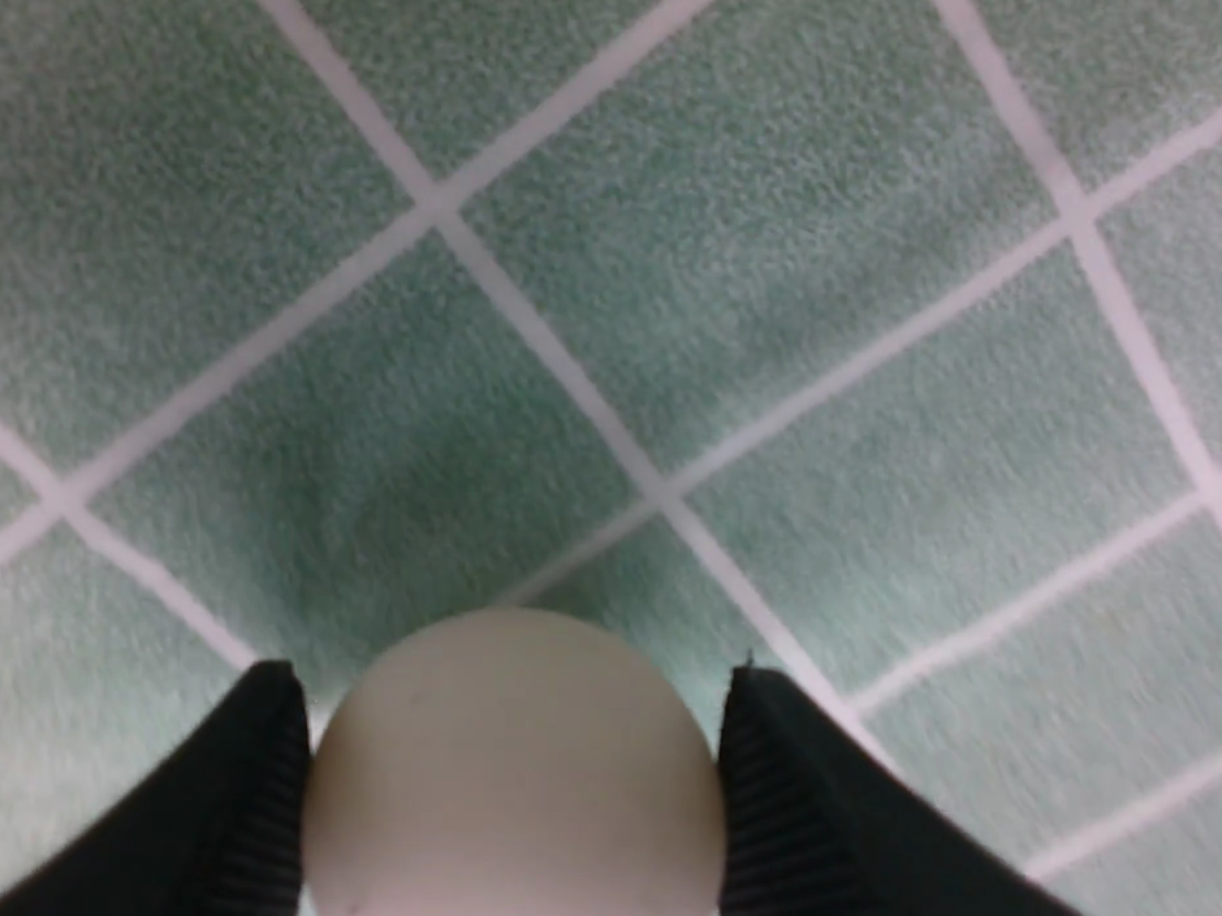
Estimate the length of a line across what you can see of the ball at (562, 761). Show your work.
Real span ≈ 3.6 cm
Opposite edges: (315, 761), (713, 761)
Span in pixels = 713 - 315 = 398 px
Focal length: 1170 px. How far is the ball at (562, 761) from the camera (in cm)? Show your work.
Depth = focal length * real span / span in pixels = 1170 * 3.6 / 398 = 10.6 cm
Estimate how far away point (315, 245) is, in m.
0.108
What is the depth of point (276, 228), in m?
0.107
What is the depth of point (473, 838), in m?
0.095
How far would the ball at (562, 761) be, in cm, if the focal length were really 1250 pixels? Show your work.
Depth = focal length * real span / span in pixels = 1250 * 3.6 / 398 = 11.3 cm
